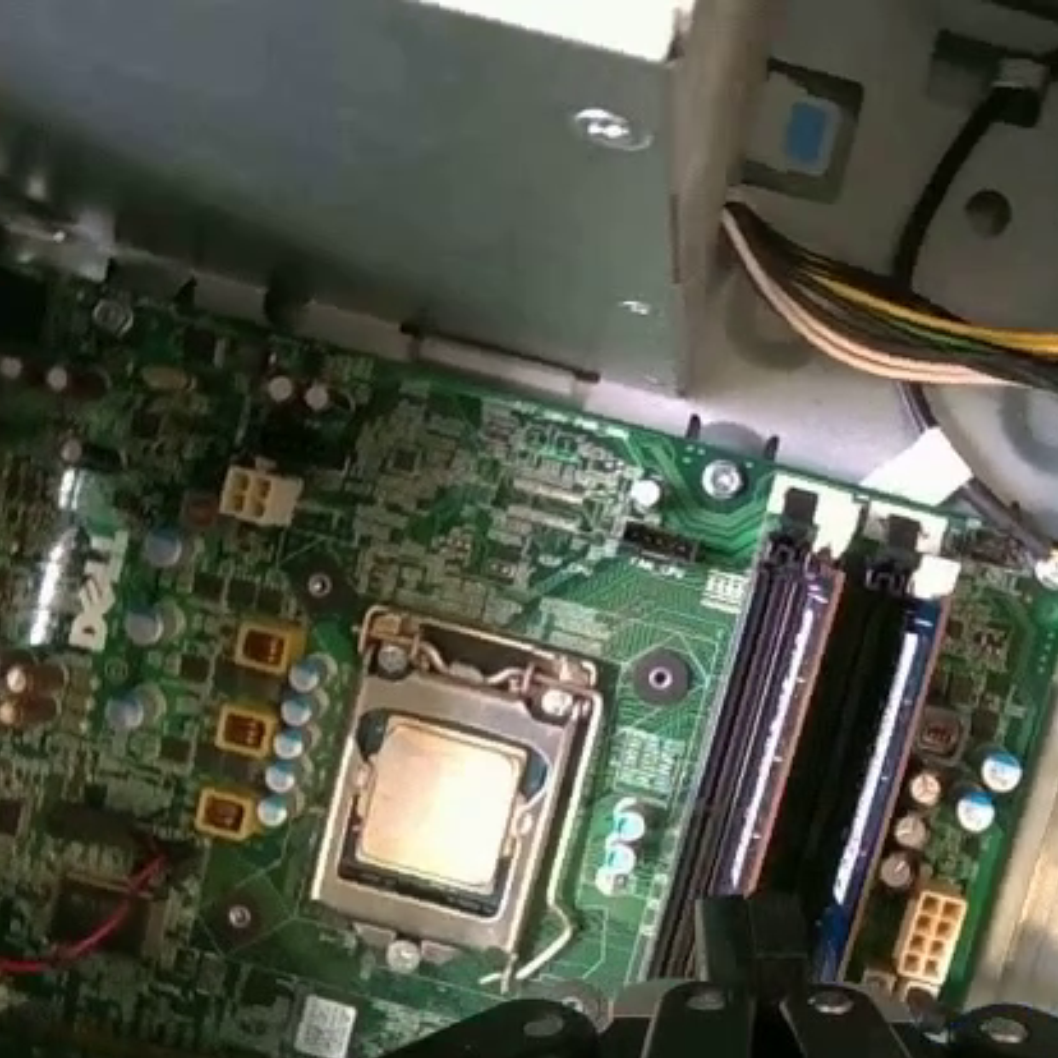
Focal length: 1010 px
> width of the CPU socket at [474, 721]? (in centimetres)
4.9
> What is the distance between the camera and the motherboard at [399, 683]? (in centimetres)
21.0
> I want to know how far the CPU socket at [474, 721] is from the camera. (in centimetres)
21.0
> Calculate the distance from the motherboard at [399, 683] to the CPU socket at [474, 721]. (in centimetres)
1.7
